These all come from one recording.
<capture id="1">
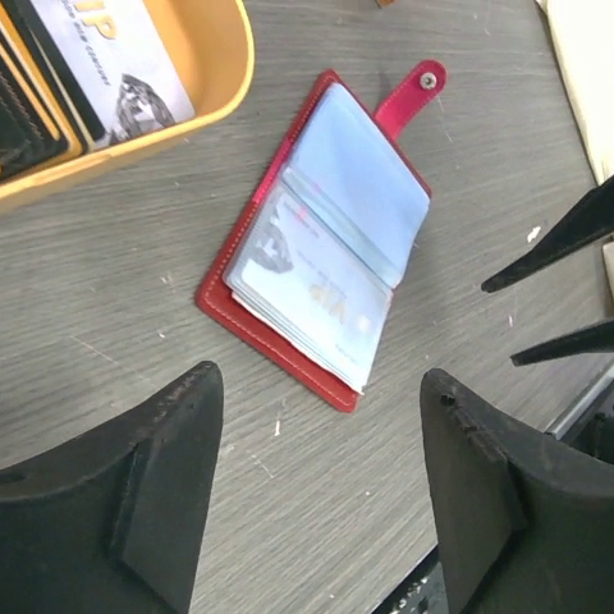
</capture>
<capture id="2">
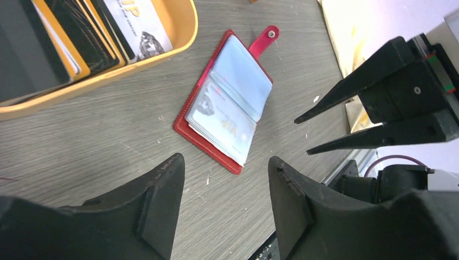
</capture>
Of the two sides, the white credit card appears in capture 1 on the left.
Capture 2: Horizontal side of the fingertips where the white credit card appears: left
